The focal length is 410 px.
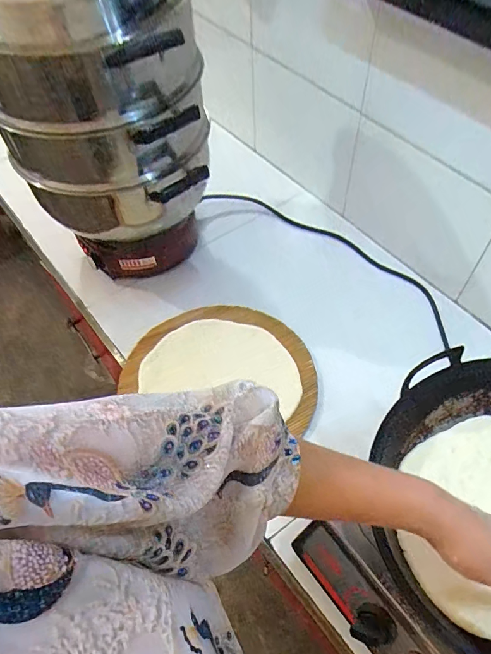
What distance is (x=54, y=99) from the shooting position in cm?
68.0

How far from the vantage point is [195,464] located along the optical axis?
0.29 meters

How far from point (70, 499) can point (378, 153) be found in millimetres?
959

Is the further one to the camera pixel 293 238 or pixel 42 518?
pixel 293 238

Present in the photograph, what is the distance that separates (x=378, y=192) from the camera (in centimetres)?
103.1

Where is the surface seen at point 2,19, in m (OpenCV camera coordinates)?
(-0.287, -0.333, 0.614)

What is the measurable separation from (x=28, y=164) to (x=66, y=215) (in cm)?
9.0

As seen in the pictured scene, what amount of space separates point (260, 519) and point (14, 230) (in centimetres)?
157.0

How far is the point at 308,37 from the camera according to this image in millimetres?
1050

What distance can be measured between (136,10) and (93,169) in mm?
221

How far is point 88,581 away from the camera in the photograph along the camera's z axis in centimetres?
18.6

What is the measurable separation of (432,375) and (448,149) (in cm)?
62.2

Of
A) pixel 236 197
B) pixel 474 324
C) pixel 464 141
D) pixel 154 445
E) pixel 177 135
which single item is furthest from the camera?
pixel 236 197

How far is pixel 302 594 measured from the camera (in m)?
0.51

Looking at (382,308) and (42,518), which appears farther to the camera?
(382,308)

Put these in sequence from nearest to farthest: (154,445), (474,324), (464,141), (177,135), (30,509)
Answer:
(30,509) < (154,445) < (177,135) < (474,324) < (464,141)

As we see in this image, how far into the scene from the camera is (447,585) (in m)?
0.37

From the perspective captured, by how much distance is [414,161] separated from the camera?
38.71 inches

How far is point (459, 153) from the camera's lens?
3.150ft

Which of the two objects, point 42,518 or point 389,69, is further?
point 389,69

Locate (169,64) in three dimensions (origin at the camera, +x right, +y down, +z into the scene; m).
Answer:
(-0.101, -0.320, 0.673)

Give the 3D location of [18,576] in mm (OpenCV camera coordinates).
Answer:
(-104, 115, 161)

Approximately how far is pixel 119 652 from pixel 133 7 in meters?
0.66
